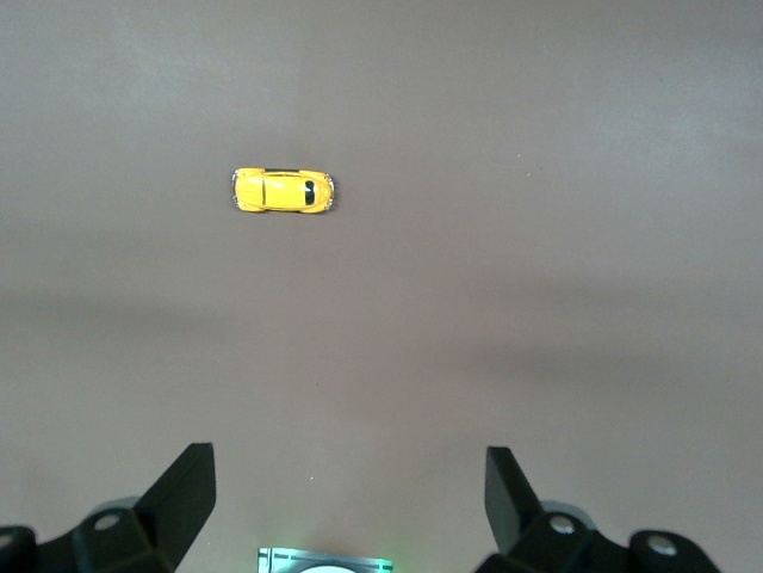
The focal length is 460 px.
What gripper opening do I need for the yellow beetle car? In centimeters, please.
About 4.4 centimeters.
